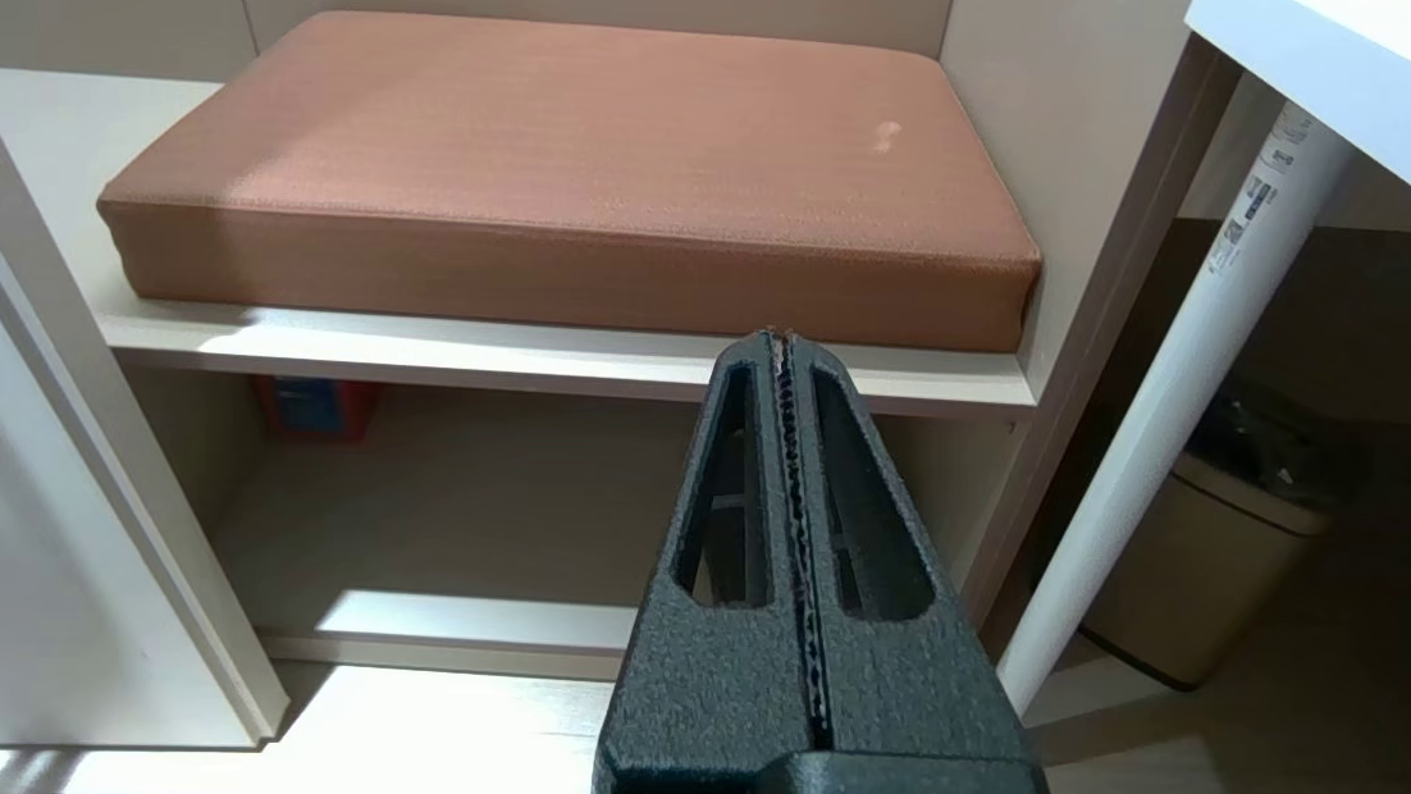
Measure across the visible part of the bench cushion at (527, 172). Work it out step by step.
Actual span ≈ 67.0 cm
Edges: (147, 148), (1013, 203)
Span in the image = √((1013 - 147)² + (203 - 148)²) = 868 px
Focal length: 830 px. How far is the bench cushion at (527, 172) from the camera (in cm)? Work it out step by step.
Distance = focal length · actual span / span in the image = 830 · 67.0 / 868 = 64.1 cm
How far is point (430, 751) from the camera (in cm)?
81.4
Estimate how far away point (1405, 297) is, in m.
1.125
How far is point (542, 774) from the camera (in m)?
0.801
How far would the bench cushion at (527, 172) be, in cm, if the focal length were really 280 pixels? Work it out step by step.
Distance = focal length · actual span / span in the image = 280 · 67.0 / 868 = 21.6 cm
